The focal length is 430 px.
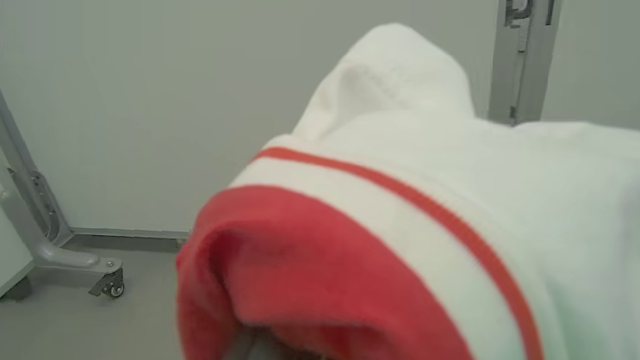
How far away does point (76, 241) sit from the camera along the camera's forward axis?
1.11 m

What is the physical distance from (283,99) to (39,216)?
710 millimetres

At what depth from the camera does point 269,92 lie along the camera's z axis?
78.9 centimetres

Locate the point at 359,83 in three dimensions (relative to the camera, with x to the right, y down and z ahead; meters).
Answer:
(0.010, -0.025, 0.114)

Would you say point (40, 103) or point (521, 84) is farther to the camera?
point (40, 103)

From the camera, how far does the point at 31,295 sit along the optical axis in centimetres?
97.5

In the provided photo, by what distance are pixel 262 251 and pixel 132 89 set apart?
2.877 feet

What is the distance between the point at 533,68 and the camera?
26.93 inches

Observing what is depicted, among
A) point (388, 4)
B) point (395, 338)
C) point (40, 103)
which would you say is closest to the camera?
point (395, 338)

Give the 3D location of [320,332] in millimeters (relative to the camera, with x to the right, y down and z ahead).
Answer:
(0, 25, 68)

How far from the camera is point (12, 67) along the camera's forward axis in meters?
0.88

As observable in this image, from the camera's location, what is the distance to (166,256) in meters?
1.07

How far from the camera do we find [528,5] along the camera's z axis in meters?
0.65

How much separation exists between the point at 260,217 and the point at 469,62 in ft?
2.28

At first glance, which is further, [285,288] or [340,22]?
[340,22]

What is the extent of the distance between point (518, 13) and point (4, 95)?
1.03 metres

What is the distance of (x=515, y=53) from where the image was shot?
68.0 cm

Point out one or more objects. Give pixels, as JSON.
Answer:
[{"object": "clothing", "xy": [481, 234]}]
